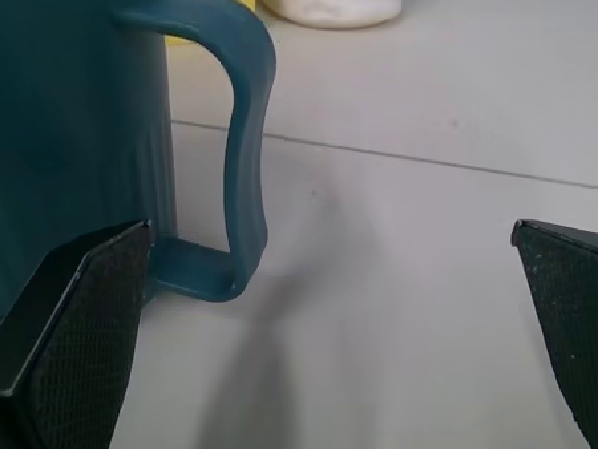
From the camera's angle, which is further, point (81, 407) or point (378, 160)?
point (378, 160)

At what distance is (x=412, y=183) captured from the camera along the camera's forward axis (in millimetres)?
203

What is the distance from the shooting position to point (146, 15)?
0.091m

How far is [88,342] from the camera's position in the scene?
0.224 ft

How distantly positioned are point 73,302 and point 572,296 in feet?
0.241

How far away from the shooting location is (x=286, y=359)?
139 millimetres

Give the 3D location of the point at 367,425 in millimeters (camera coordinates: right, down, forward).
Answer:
(16, 48, 128)

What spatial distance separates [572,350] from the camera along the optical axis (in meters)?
0.083

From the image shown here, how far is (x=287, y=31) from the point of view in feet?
1.030

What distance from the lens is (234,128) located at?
0.347 ft

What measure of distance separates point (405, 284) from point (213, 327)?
60 millimetres

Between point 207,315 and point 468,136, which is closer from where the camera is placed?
point 207,315

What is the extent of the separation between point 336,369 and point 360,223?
0.059 meters

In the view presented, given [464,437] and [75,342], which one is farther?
[464,437]

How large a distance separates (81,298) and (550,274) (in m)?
0.075

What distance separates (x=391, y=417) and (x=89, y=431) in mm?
81

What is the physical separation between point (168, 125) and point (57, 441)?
0.268ft

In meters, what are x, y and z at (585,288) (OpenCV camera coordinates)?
(0.043, 0.010, 0.080)

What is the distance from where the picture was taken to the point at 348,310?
0.499 feet

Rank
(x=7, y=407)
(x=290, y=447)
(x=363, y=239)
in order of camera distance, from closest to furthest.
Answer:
(x=7, y=407), (x=290, y=447), (x=363, y=239)

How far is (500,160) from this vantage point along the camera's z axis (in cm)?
22.1

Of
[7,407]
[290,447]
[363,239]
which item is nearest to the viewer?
[7,407]

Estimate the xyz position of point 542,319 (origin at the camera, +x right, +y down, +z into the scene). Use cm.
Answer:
(4.3, 1.7, 9.5)
